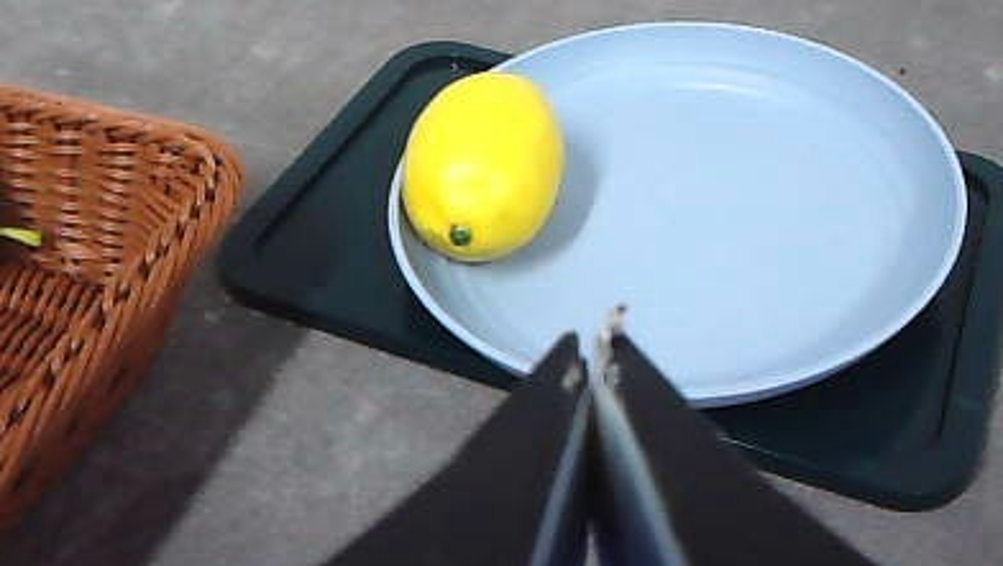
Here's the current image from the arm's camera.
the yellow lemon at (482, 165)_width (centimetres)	5
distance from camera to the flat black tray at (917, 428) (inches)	14
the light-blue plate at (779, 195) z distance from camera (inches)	17
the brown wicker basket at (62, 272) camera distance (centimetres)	40
